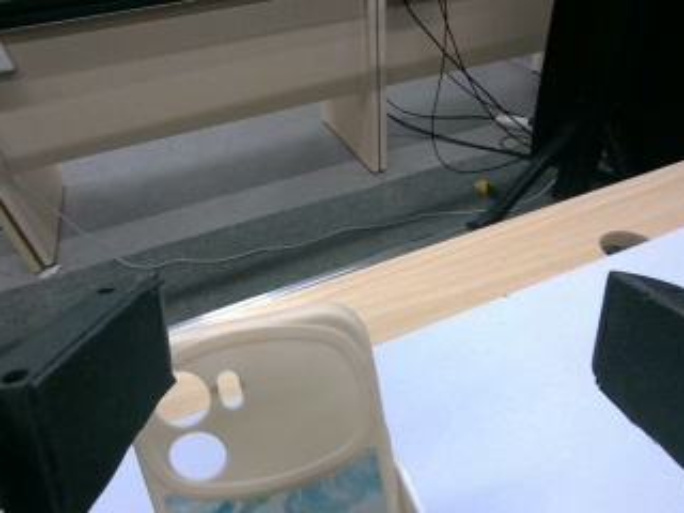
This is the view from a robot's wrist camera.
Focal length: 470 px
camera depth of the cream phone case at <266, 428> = 0.15 m
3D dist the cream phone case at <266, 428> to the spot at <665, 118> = 1.36 m
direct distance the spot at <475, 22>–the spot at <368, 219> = 0.74 m
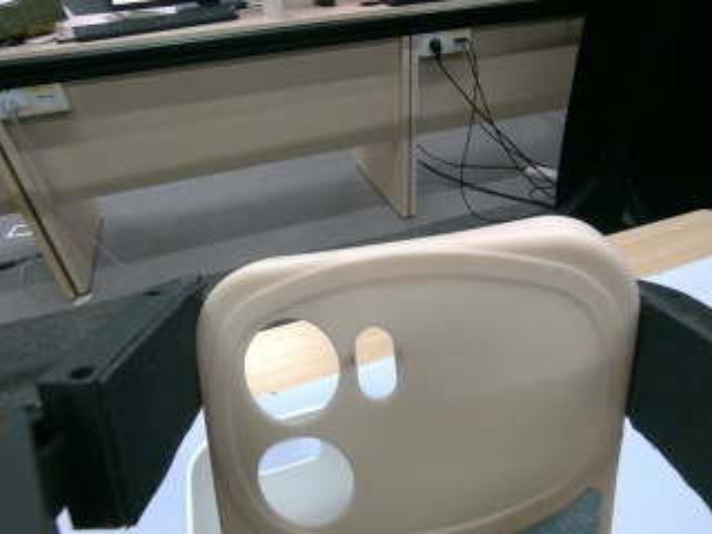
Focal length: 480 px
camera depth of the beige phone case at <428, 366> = 0.09 m
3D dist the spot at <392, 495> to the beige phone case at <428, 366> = 0.03 m
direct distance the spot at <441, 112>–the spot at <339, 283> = 1.68 m
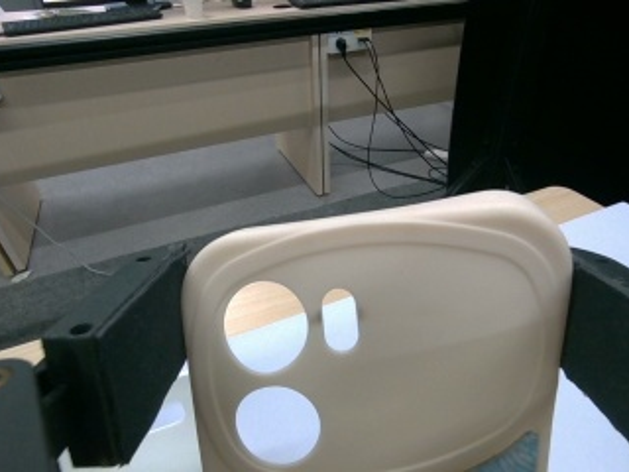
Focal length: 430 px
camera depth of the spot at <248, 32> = 1.04 m
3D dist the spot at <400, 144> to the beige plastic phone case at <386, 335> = 2.19 m
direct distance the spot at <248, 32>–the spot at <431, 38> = 0.89 m
